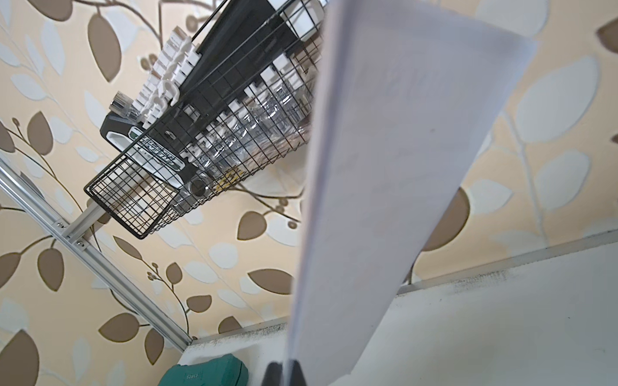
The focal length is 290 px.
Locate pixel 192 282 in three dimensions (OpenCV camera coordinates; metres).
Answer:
(-0.285, 0.204, 0.672)

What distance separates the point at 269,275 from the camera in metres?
0.598

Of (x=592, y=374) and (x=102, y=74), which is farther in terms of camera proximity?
(x=102, y=74)

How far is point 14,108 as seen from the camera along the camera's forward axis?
51.3 centimetres

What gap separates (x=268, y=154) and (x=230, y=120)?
0.048m

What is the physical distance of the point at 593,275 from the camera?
361 mm

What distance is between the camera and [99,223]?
63.9 cm

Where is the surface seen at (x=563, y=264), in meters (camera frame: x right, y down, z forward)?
(0.312, 0.086, 0.390)

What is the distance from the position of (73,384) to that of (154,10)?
28.93 inches

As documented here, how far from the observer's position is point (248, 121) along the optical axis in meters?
0.273

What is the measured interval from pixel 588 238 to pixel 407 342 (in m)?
0.260

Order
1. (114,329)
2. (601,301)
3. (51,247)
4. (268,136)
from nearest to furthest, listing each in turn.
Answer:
(268,136), (601,301), (51,247), (114,329)

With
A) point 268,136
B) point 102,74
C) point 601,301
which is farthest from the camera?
point 102,74

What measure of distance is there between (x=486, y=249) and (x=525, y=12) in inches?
11.26

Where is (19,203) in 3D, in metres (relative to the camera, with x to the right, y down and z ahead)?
(-0.679, 0.023, 0.614)

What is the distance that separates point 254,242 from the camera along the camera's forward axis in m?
0.561

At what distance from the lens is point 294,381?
79 mm

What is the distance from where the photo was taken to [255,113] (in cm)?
26.4

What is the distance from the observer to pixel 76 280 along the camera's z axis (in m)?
0.656

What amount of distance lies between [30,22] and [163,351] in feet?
2.468

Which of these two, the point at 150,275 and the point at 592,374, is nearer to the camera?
the point at 592,374

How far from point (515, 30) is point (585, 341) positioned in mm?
305

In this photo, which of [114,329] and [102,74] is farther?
[114,329]
